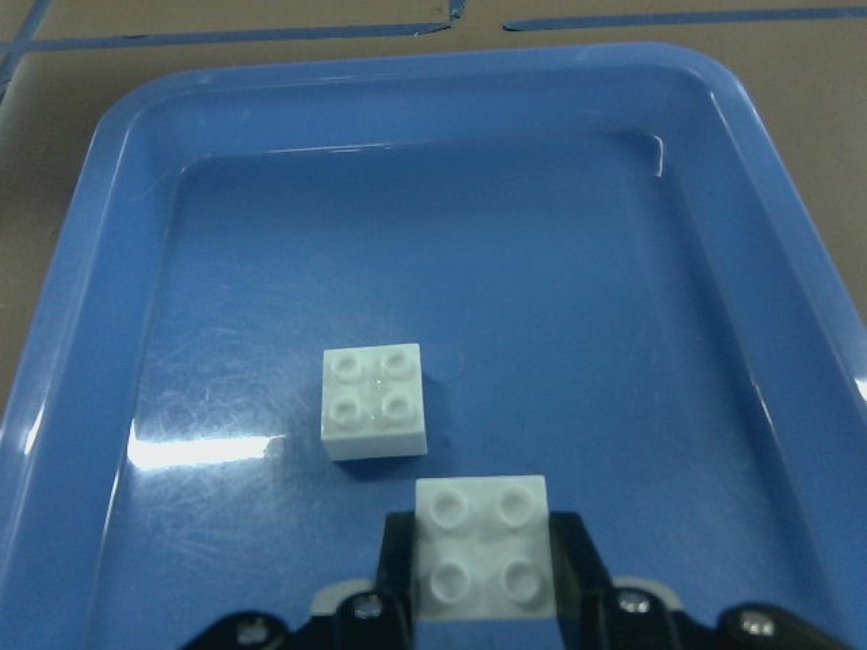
Is the width of the block seen at column 371, row 385 smaller than 20 mm?
A. Yes
B. No
Answer: B
Which direction, right or left, gets the block seen at column 371, row 385 over to the tray seen at column 576, row 220?
A. right
B. left
Answer: A
The block seen at column 371, row 385 stays where it is. Does the tray seen at column 576, row 220 need to move up or down in the image to get there?
A. up
B. down
Answer: B
